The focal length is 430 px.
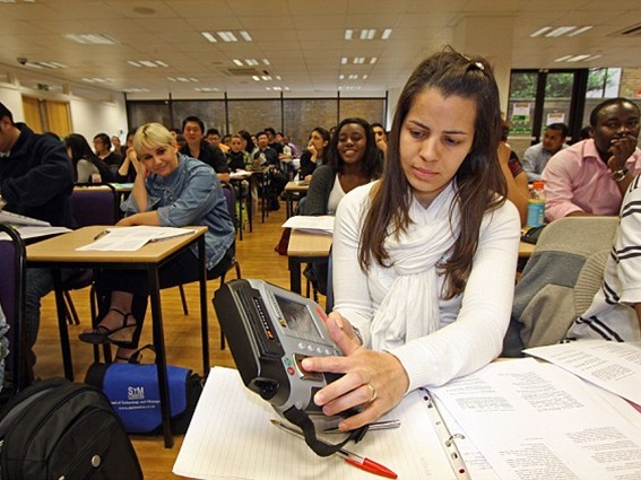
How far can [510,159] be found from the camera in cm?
250

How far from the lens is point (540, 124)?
10.1 m

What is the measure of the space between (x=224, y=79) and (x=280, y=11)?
236 inches

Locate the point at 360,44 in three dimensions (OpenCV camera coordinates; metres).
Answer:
(0.69, -3.40, 7.55)

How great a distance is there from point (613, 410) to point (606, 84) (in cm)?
1199

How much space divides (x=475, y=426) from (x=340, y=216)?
2.09ft

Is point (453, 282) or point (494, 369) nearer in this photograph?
point (494, 369)

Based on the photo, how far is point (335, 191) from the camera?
9.06 feet

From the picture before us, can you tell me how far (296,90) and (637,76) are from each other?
29.2 ft

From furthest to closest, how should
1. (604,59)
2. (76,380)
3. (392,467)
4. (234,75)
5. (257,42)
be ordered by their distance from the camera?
(234,75) > (604,59) > (257,42) > (76,380) > (392,467)

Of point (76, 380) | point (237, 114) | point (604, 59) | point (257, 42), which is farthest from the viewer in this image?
point (237, 114)

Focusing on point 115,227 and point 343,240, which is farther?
point 115,227

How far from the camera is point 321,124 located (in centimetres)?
1478

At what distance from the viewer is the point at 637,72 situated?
9879 millimetres

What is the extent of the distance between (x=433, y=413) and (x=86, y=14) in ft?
22.3

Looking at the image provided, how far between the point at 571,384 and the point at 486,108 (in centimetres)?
54

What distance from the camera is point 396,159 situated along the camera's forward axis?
100 centimetres

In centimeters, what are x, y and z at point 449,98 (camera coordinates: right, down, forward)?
(25, -28, 86)

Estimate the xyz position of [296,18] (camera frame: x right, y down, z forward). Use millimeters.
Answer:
(-328, -3044, 5949)

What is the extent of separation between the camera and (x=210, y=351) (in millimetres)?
2419

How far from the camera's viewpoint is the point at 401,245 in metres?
0.96

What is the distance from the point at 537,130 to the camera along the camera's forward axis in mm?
10146

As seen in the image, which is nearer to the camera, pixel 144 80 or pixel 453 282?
pixel 453 282
